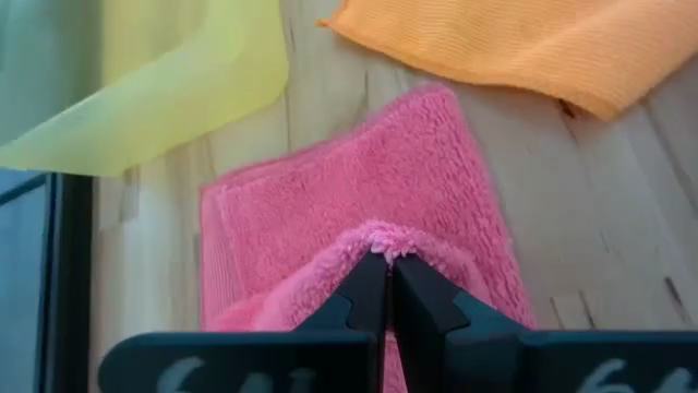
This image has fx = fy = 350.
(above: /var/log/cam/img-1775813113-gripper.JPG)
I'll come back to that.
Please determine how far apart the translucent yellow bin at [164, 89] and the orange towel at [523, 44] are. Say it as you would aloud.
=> Six inches
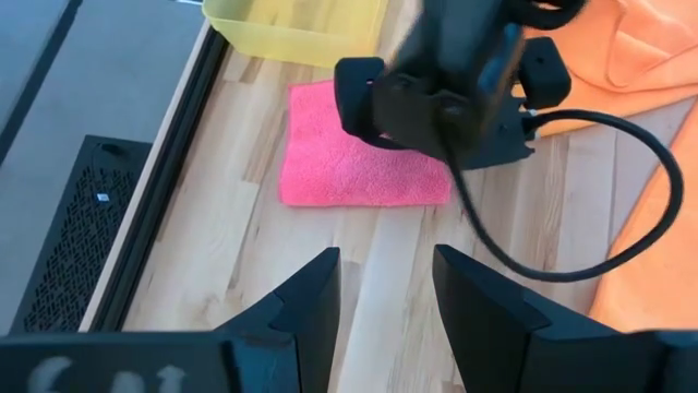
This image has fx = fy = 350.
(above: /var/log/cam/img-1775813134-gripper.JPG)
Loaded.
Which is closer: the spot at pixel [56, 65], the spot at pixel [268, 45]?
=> The spot at pixel [268, 45]
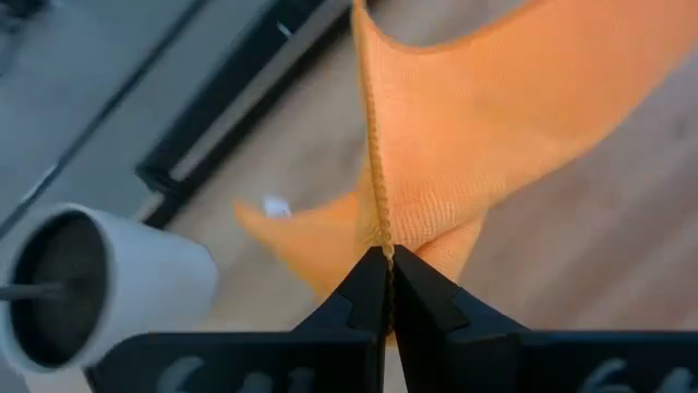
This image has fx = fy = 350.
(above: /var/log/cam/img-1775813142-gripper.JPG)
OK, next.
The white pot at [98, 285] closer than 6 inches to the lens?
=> No
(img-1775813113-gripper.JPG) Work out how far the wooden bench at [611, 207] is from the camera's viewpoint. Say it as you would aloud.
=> Five inches
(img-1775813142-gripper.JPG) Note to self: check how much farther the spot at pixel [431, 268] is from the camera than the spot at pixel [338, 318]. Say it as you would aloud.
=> One inch
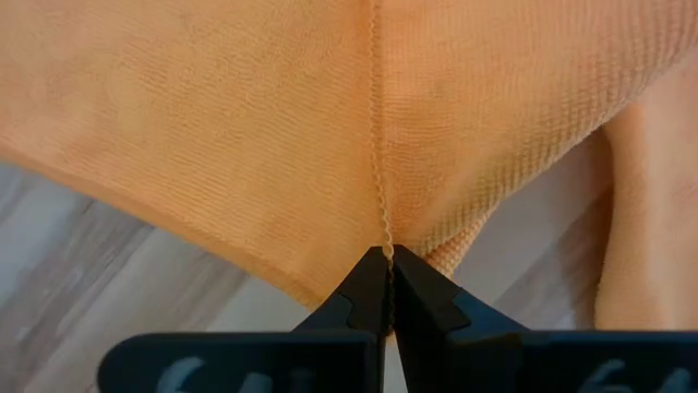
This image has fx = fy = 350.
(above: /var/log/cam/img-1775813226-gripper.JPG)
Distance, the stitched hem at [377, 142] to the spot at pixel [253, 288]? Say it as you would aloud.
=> Three inches
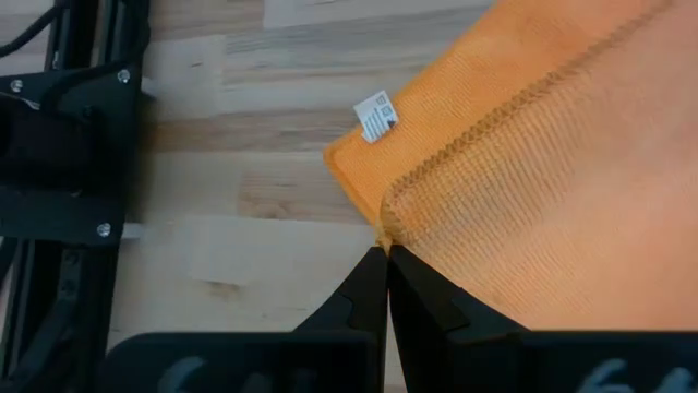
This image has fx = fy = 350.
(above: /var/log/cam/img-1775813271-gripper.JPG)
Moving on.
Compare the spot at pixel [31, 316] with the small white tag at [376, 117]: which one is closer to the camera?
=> The small white tag at [376, 117]
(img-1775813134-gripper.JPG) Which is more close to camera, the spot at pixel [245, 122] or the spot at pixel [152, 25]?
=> The spot at pixel [245, 122]
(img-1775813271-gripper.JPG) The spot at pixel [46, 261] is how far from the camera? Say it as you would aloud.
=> Ten inches
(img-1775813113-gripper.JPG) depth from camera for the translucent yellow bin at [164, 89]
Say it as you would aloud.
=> Seven inches
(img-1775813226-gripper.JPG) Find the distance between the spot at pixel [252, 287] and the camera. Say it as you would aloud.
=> Six inches
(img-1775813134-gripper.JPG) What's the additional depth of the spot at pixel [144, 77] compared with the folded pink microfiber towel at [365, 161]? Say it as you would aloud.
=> Forty-three inches
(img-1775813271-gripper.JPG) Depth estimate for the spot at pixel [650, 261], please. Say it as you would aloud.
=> Six inches
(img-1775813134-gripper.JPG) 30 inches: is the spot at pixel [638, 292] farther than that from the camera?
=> No
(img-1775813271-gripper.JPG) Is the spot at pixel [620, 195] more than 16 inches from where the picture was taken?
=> No
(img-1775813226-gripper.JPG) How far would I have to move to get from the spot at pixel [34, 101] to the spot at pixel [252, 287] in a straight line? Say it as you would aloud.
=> Four inches
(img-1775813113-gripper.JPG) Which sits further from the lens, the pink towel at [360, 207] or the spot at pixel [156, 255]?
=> The spot at pixel [156, 255]
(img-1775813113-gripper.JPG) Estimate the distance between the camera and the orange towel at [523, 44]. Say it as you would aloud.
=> Six inches
